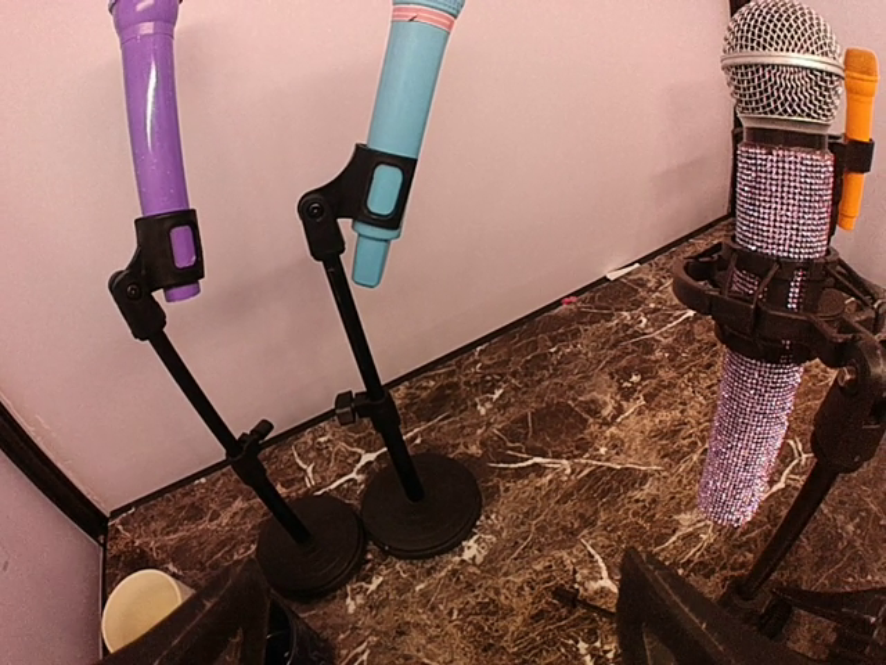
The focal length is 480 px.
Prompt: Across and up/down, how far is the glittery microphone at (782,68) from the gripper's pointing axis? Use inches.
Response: Right: 4.5in, then up: 4.8in

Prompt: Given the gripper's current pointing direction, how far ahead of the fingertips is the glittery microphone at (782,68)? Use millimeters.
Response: ~76mm

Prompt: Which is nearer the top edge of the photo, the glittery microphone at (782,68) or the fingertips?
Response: The glittery microphone at (782,68)

